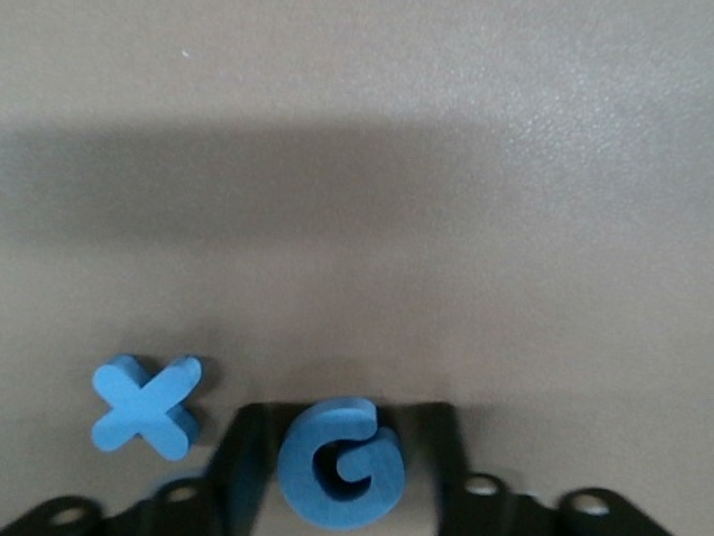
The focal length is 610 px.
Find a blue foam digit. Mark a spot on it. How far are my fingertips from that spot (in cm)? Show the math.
Where the fingertips would meet: pixel (345, 437), depth ≈ 16.4 cm
Blue foam digit: pixel (353, 496), depth ≈ 15.2 cm
Ahead = object depth - fingertip depth = 15.2 - 16.4 = -1.2 cm
Right of the fingertips ≈ 0.3 cm
Down from the fingertips ≈ 1.1 cm
Distance = √(ahead² + right² + down²) = √((-1.2)² + 0.3² + 1.1²) = 1.7 cm
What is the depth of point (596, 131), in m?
0.146
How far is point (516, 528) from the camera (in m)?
0.106
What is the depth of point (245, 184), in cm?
14.8
